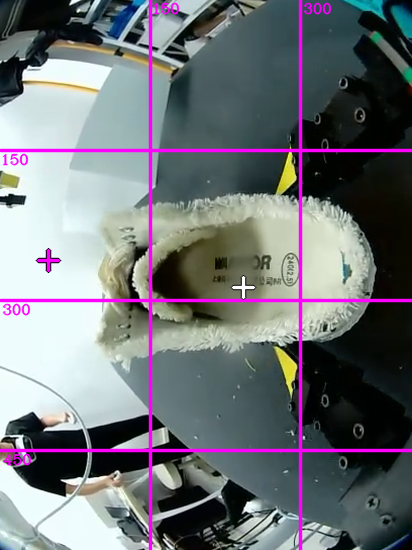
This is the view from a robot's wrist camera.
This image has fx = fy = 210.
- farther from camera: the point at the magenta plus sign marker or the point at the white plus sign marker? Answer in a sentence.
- The point at the magenta plus sign marker is farther.
